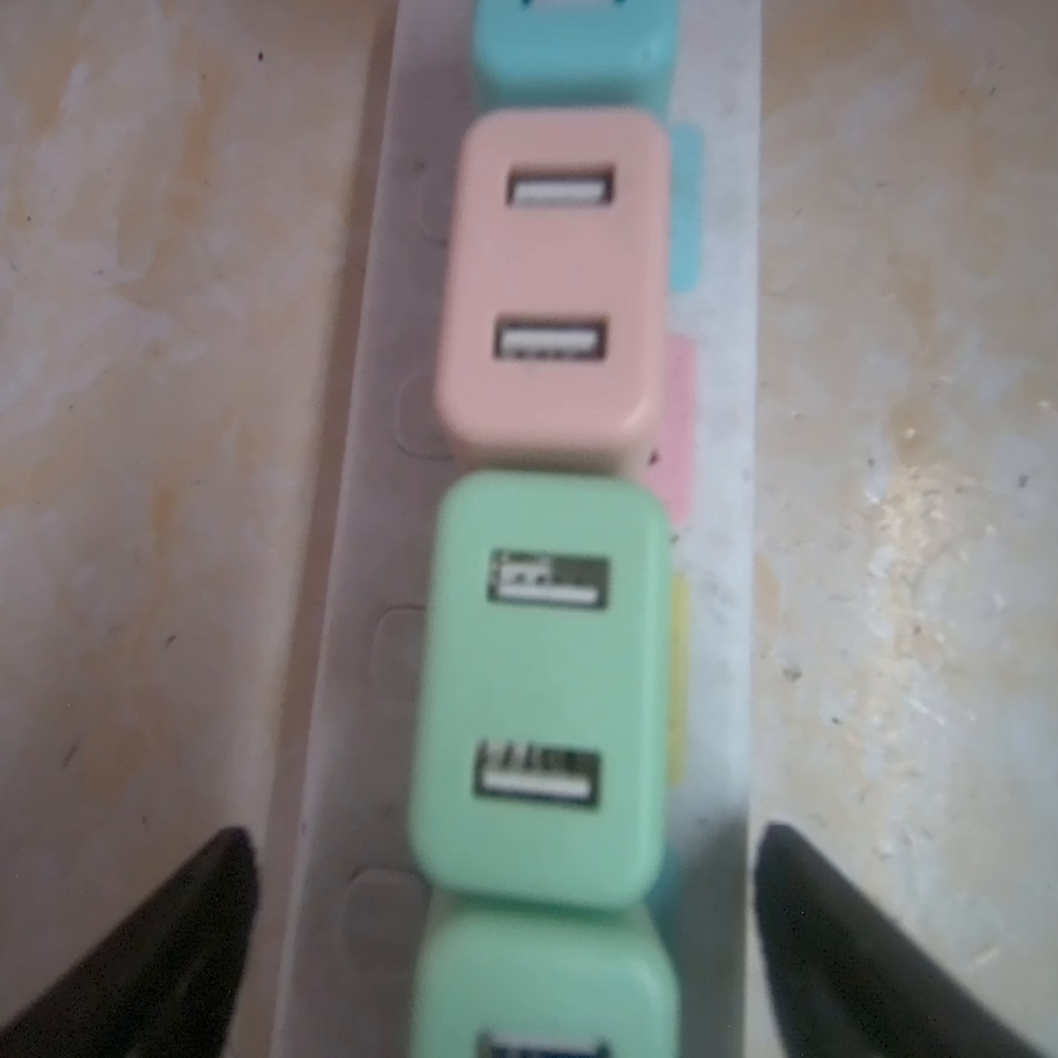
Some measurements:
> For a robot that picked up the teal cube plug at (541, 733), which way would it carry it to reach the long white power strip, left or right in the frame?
Left
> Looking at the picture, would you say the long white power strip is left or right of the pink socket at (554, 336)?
Left
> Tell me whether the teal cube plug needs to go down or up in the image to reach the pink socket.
Up
